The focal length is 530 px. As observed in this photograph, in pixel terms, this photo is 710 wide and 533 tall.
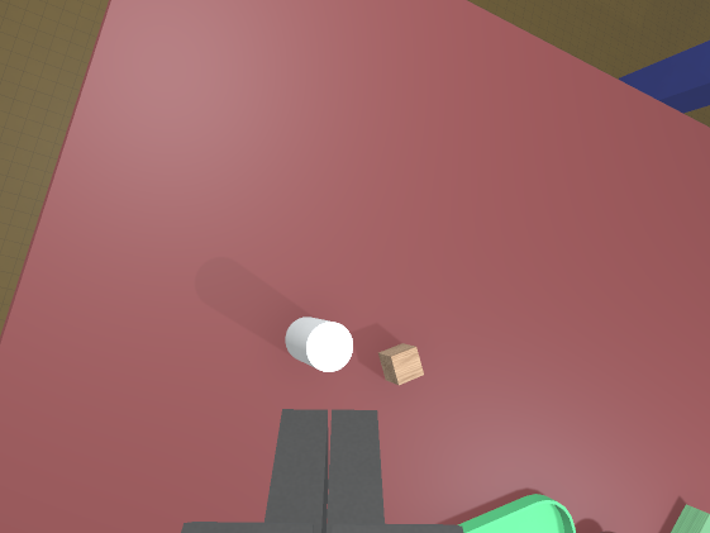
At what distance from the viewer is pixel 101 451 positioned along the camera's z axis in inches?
15.93

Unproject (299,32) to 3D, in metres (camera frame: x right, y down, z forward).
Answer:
(-0.050, -0.211, 0.474)

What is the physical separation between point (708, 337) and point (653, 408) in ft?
0.412

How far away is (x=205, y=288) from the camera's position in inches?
17.21

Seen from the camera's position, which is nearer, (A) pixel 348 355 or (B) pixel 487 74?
(A) pixel 348 355

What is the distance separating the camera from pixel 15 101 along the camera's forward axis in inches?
42.17

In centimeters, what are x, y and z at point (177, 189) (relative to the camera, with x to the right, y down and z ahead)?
(-14.5, -6.3, 43.0)

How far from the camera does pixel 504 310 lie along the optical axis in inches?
21.76

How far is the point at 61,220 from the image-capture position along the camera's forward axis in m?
0.397

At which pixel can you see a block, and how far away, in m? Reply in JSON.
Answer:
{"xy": [400, 363], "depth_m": 0.475}

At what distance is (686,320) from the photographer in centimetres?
65.7

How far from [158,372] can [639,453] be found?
1.767 feet

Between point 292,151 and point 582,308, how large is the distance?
1.192 feet

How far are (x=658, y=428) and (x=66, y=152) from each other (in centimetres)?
68.1

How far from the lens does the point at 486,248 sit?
546mm

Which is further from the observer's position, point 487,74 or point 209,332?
point 487,74

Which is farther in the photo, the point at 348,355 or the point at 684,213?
the point at 684,213

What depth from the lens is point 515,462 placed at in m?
0.553

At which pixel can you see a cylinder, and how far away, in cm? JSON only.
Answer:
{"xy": [319, 343], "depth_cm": 41.0}
